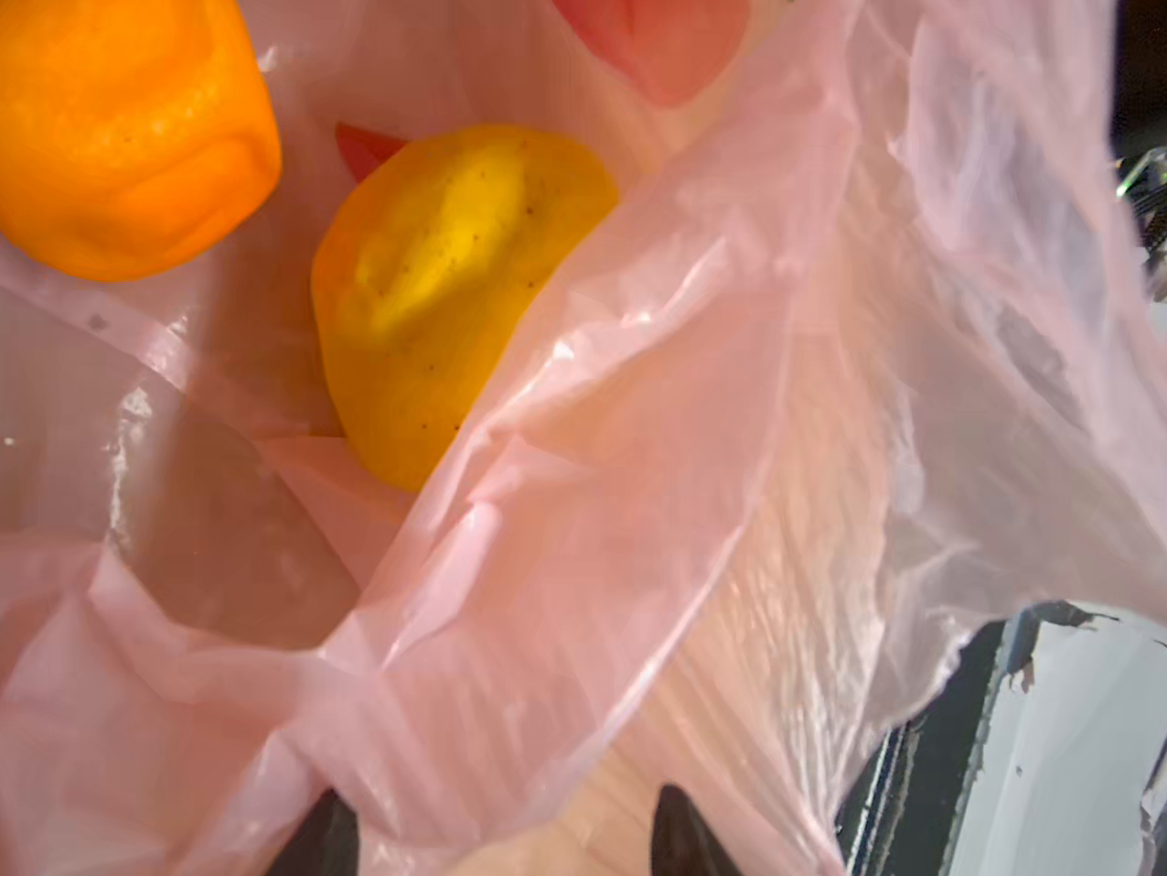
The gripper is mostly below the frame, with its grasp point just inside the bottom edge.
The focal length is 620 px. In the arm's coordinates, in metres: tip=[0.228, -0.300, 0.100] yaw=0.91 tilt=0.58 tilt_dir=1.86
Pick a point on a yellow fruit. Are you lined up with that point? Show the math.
Yellow fruit: at (444, 302)
Where the gripper would land: (386, 662)
Offset right in the picture ~ -0.003 m
Offset up in the picture ~ 0.077 m
Picture right, in the arm's axes = (cos(yaw), sin(yaw)) = (cos(0.91), sin(0.91)) = (0.614, 0.790)
Picture up, in the arm's axes = (-sin(yaw), cos(yaw)) = (-0.790, 0.614)
Move = offset right * picture right + offset up * picture up = -0.003 * (0.614, 0.790) + 0.077 * (-0.790, 0.614) = (-0.063, 0.045) m
Target = tip + move = (0.228, -0.300) + (-0.063, 0.045) = (0.165, -0.255) m
Distance to move = sqrt((-0.063)**2 + 0.045**2) = 0.077 m
Lined up (within 0.02 m)? 0.077 >= 0.02, so no
